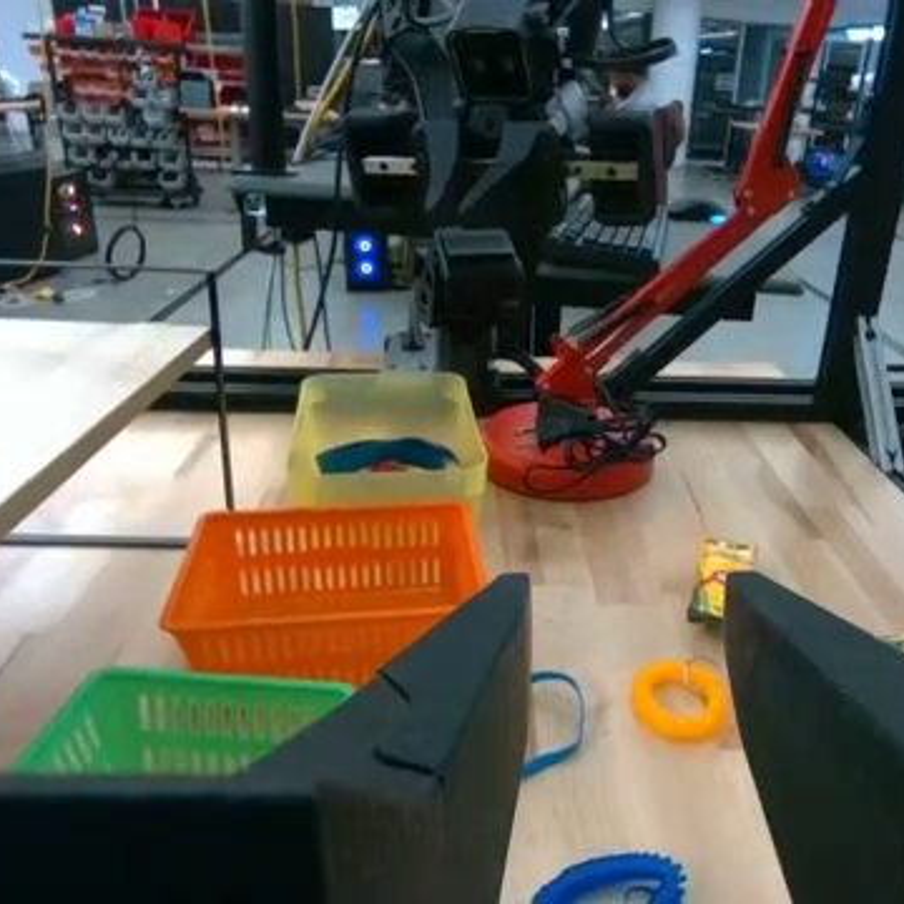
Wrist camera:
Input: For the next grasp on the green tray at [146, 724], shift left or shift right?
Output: Left!
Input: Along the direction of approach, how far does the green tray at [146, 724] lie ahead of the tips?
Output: 18.4 cm more.
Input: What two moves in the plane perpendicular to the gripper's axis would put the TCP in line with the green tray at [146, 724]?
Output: It's 18.5 cm left and 16.6 cm down.
